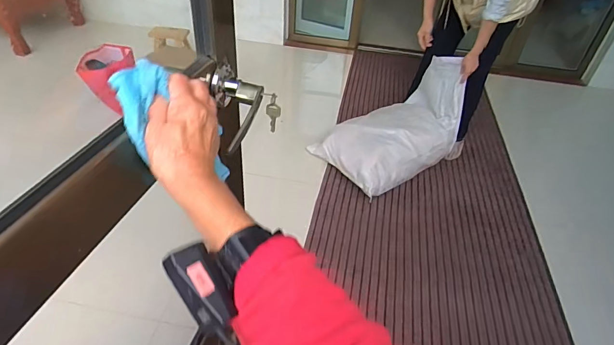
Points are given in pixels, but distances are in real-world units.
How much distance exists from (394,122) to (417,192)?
0.368 m

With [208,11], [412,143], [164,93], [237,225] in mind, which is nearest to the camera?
[237,225]

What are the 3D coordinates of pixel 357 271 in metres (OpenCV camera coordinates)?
(0.203, 0.400, 1.540)

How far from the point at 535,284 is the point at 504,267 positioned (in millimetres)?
123

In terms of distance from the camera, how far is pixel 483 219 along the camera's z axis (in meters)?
1.821

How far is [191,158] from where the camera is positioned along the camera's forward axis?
1.183 ft

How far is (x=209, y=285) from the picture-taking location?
302 millimetres

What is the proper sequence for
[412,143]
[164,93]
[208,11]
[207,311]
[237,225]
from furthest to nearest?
[412,143], [208,11], [164,93], [237,225], [207,311]

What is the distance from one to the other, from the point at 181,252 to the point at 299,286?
3.87 inches

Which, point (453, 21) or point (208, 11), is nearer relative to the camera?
point (208, 11)

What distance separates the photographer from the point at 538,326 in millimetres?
1428

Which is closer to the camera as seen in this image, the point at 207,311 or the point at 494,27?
the point at 207,311

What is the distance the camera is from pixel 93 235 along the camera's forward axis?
14.62 inches

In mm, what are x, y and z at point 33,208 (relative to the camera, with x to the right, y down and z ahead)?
(-218, 29, 304)

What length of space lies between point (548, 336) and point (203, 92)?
61.98 inches

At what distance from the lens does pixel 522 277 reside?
1.582 meters

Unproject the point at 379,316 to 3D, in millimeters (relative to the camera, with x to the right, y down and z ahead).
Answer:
(275, 545, 1444)

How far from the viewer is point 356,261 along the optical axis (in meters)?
1.581

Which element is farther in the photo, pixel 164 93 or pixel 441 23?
pixel 441 23

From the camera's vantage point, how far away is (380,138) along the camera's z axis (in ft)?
5.653

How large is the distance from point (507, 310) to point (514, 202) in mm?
636

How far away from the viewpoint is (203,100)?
0.404m

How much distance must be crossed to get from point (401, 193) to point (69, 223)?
1689 mm
